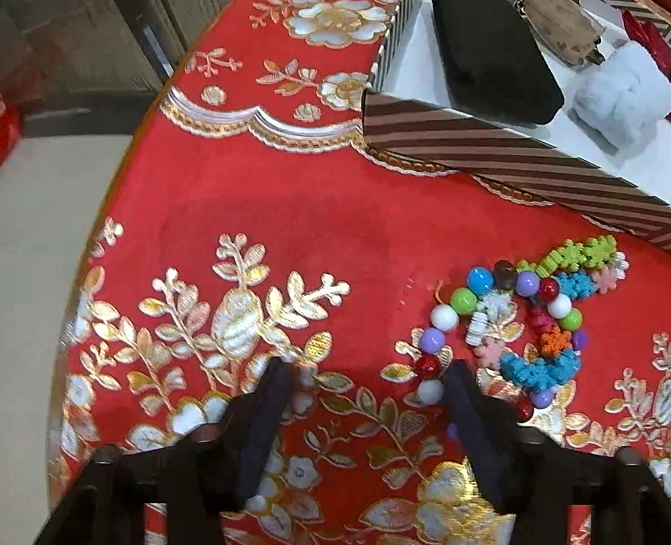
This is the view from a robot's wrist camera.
depth of point (x=427, y=14)	17.2 centimetres
the striped box near (x=543, y=166) distance from lens	11.5 centimetres
direct distance the striped box near (x=543, y=166)–the brown bow near (x=543, y=7)	13.5 centimetres
3D dist point (x=481, y=51) to point (x=545, y=55)	8.7 centimetres
farther of point (x=545, y=55) and point (x=401, y=307)	point (x=545, y=55)
distance from camera to the brown bow near (x=543, y=7)	14.2 centimetres
